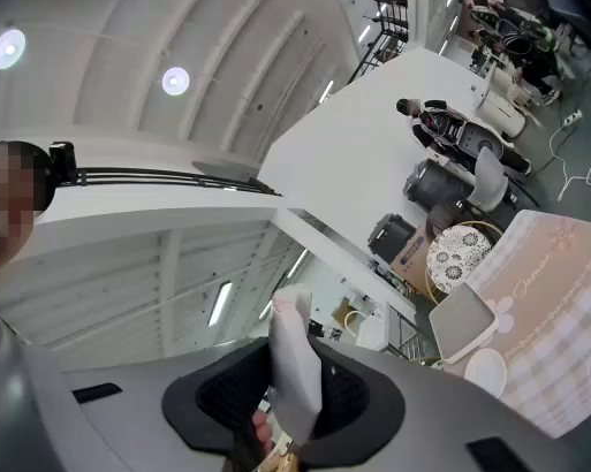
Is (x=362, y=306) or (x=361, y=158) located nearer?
(x=361, y=158)

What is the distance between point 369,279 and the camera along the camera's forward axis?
1.957 metres

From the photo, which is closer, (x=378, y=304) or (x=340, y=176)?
(x=378, y=304)

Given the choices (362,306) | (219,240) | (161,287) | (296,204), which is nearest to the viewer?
(161,287)

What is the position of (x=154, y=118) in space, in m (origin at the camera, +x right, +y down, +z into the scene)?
(-3.118, -2.798, 2.918)

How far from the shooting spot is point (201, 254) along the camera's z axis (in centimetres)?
200.8

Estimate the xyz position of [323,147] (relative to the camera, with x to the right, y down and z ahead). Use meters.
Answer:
(0.486, -1.533, 2.892)

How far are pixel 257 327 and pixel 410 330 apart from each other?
17.640 feet

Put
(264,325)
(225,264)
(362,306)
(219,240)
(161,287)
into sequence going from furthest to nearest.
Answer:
1. (264,325)
2. (362,306)
3. (225,264)
4. (219,240)
5. (161,287)

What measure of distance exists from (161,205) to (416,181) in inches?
98.94

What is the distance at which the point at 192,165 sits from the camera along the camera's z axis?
338.5 centimetres

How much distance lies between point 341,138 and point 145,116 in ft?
13.660

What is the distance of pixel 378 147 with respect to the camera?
8.169 feet

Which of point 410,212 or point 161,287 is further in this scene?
point 410,212

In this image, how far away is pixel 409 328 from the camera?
157.0cm

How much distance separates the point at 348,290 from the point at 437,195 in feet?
12.877

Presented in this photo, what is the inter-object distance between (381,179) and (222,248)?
2562 millimetres

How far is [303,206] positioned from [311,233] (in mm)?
997

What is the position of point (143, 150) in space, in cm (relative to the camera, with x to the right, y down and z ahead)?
(-265.1, -160.7, 233.8)

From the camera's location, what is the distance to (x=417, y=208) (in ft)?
7.481

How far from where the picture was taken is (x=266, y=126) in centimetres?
545.2

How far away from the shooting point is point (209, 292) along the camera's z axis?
8.550 feet

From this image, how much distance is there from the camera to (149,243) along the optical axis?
1330 millimetres
